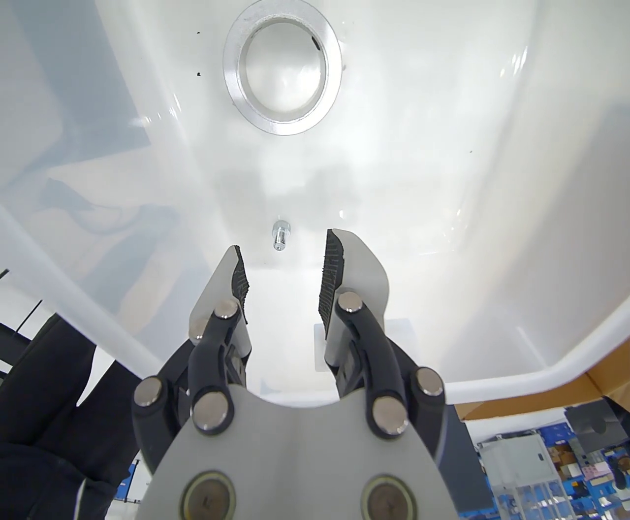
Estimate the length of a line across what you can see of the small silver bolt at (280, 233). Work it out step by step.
Real size ≈ 2.3 cm
Endpoints: (279, 251), (281, 219)
Size in pixels = √((281 − 279)² + (251 − 219)²) = 32 px
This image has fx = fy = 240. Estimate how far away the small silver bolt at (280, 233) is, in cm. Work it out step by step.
Distance from the camera = focal length × real size / size in pixels = 240 × 2.3 / 32 = 17.2 cm
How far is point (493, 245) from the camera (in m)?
0.181
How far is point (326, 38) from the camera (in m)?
0.096
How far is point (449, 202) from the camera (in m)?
0.153
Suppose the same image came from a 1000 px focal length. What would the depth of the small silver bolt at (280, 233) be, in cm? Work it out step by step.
Distance from the camera = focal length × real size / size in pixels = 1000 × 2.3 / 32 = 71.9 cm
